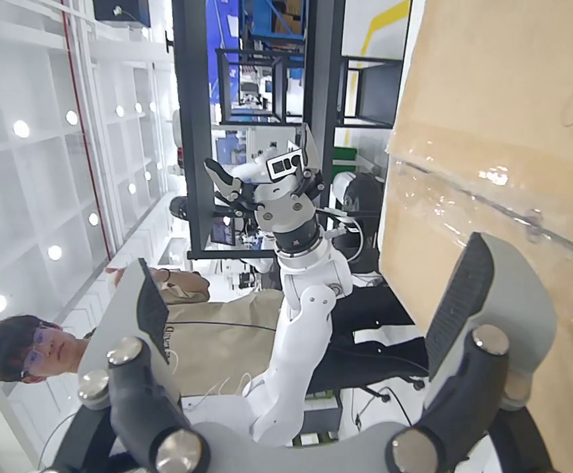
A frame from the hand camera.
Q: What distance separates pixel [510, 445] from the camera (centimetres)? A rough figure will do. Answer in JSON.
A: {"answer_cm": 7}
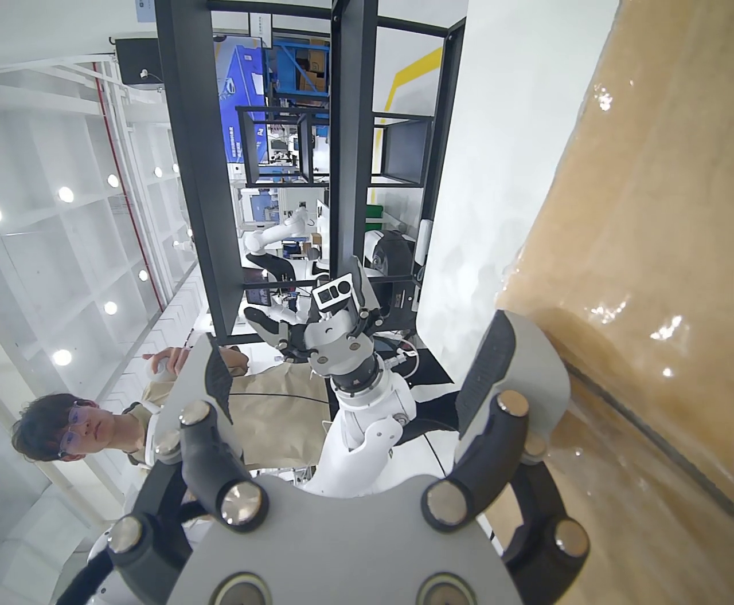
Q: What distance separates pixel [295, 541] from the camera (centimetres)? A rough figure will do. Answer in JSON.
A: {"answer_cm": 5}
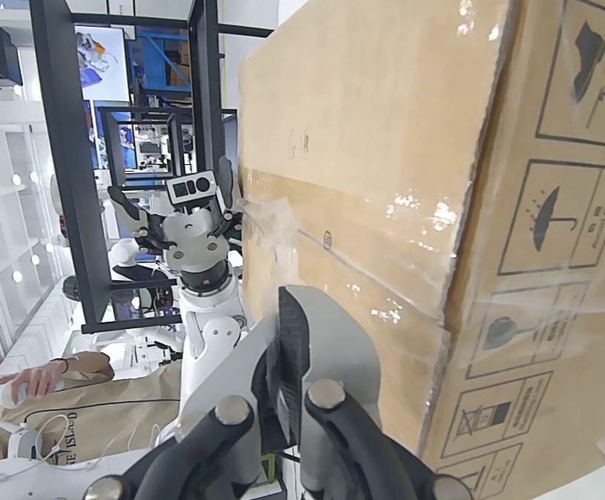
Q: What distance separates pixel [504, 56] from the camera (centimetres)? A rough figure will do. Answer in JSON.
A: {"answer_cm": 9}
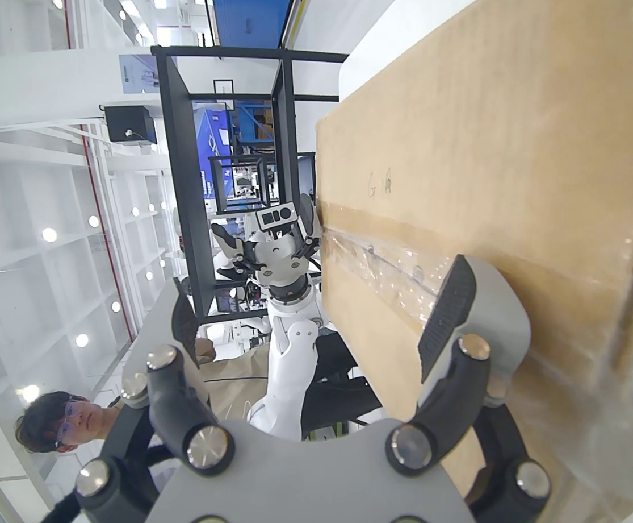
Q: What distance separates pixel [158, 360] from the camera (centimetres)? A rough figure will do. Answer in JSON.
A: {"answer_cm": 8}
